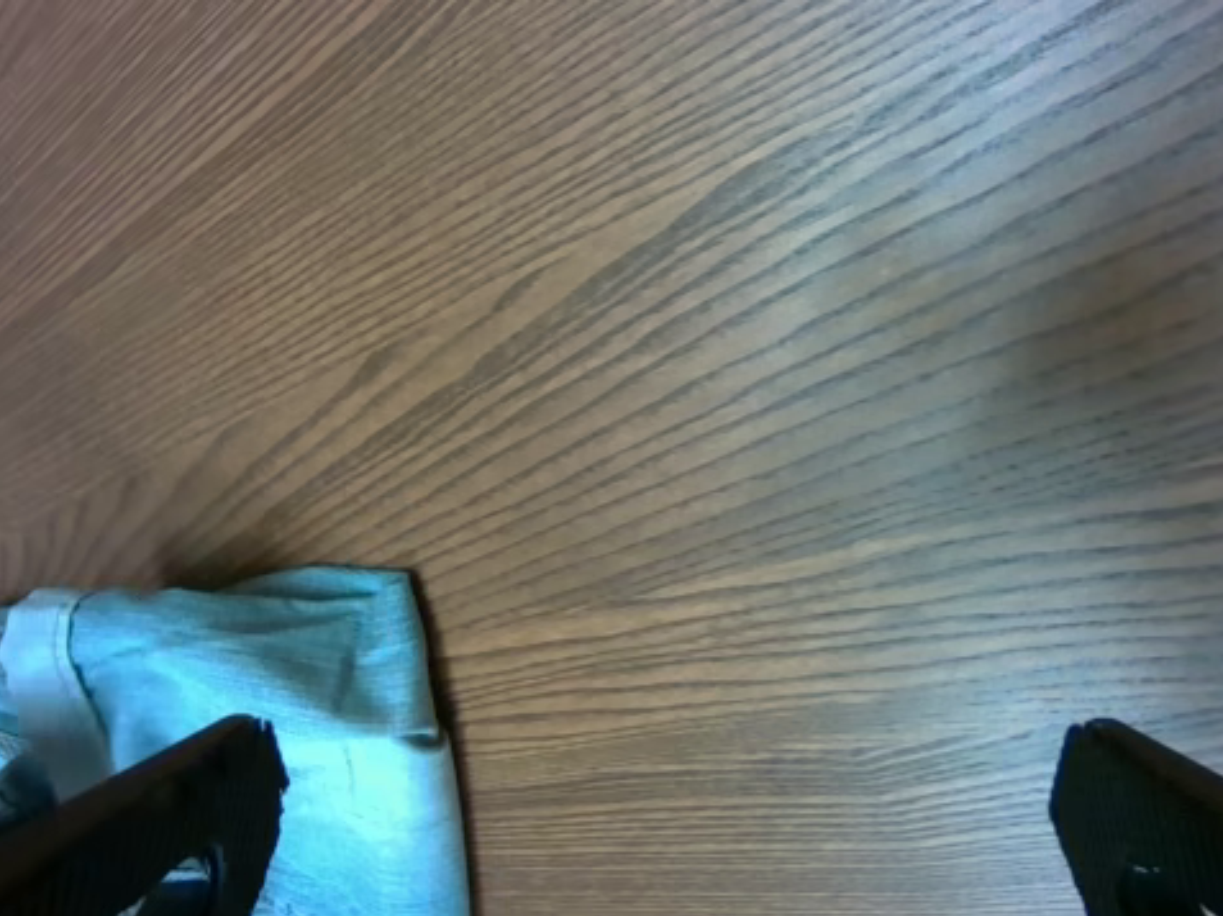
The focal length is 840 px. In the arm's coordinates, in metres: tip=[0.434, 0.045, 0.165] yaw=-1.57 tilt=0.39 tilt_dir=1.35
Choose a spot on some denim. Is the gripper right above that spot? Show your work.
Denim: pixel (62, 681)
Where the gripper would land: (888, 394)
Offset right in the image ≈ -0.317 m
Offset up in the image ≈ -0.140 m
Image right, in the arm's axes = (cos(yaw), sin(yaw)) = (cos(-1.57), sin(-1.57)) = (0.001, -1.000)
Image up, in the arm's axes = (-sin(yaw), cos(yaw)) = (1.000, 0.001)
Move = offset right × image right + offset up × image up = -0.317 × (0.001, -1.000) + (-0.140) × (1.000, 0.001) = (-0.140, 0.317) m
New position = tip + move = (0.434, 0.045) + (-0.140, 0.317) = (0.294, 0.362) m
Length of the move = √((-0.140)² + 0.317²) = 0.347 m
Lined up (within 0.02 m)? 0.347 ≥ 0.02, so no
